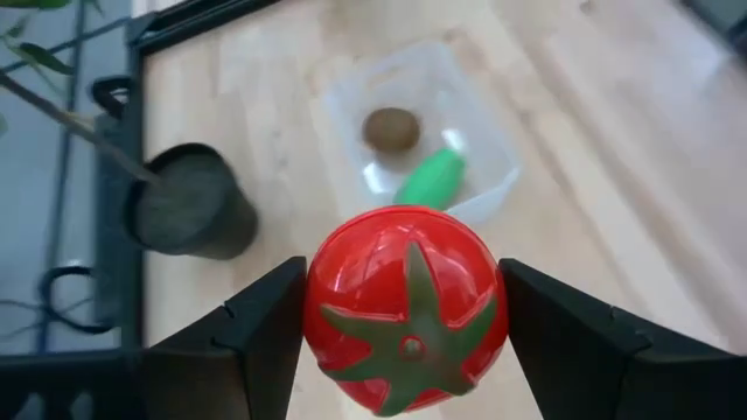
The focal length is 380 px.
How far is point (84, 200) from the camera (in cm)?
171.9
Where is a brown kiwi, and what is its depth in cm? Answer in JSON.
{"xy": [392, 124], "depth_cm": 42.0}
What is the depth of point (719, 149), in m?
0.378
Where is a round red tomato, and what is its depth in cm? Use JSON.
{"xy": [405, 315], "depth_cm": 8.2}
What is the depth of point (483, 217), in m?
0.403
